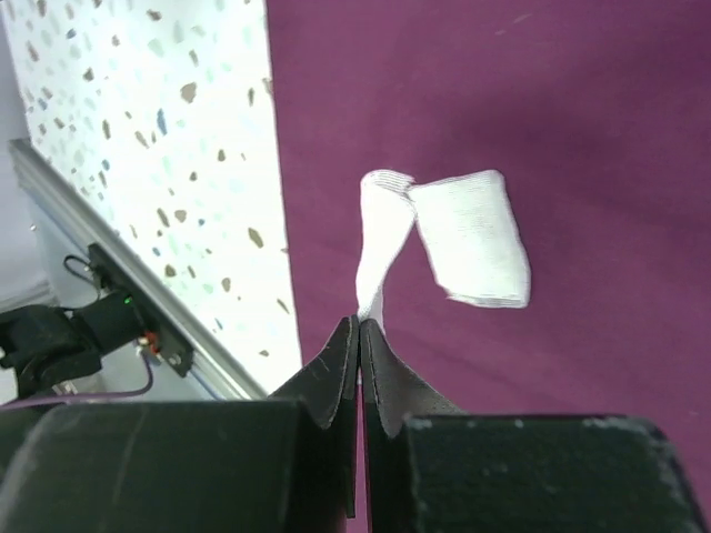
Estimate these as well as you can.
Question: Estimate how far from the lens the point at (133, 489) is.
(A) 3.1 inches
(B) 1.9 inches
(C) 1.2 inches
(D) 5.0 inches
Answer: (C)

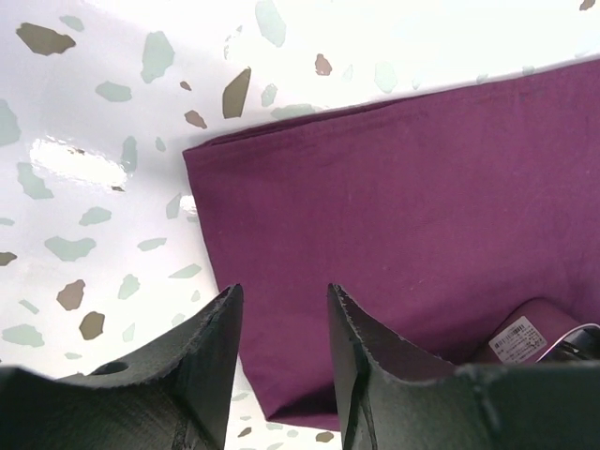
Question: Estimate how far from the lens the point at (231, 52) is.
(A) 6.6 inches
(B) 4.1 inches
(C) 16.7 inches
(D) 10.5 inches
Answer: (A)

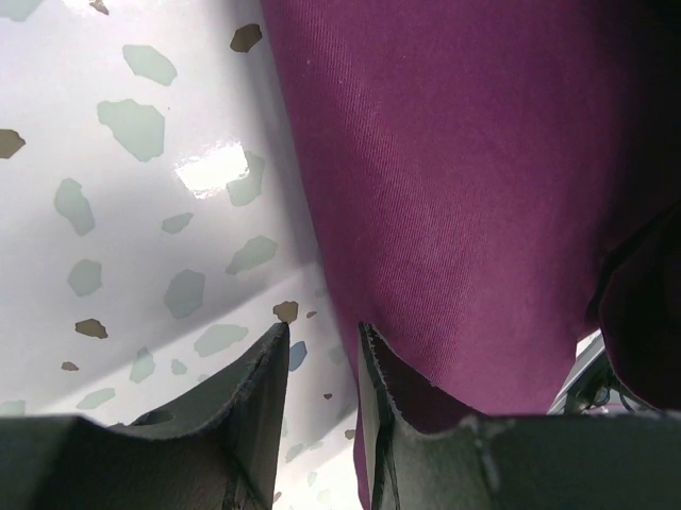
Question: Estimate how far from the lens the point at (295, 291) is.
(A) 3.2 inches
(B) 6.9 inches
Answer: (B)

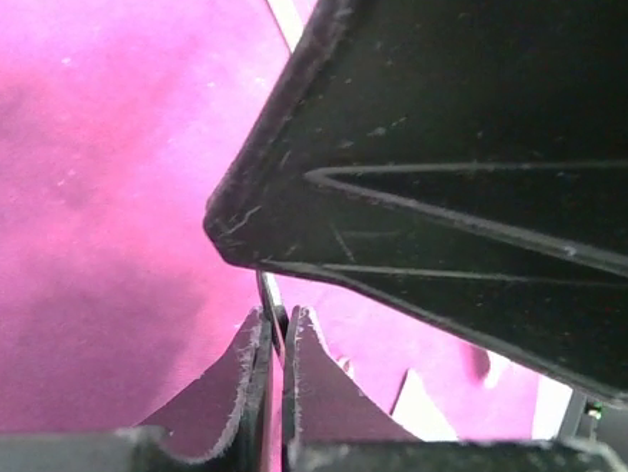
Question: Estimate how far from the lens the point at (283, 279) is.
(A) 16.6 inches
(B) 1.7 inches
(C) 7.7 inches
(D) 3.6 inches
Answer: (C)

